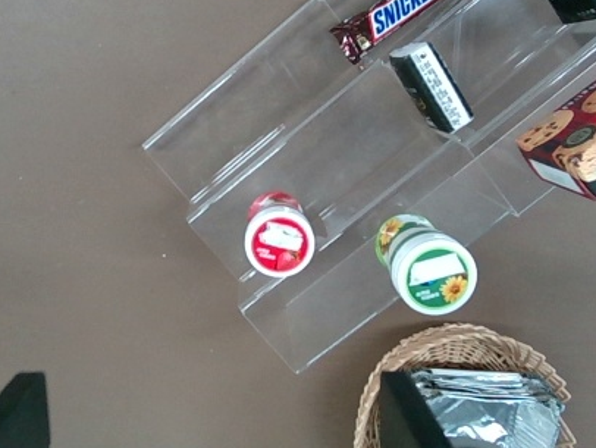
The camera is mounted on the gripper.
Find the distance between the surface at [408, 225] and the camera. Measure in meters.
Roughly 0.43 m.
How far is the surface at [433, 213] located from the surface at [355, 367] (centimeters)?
Roughly 21 cm.
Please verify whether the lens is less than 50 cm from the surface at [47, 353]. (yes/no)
No.
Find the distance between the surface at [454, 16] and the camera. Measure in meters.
Roughly 0.56 m.
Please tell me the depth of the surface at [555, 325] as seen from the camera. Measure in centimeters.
Roughly 68 cm.
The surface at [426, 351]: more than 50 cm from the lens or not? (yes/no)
Yes.
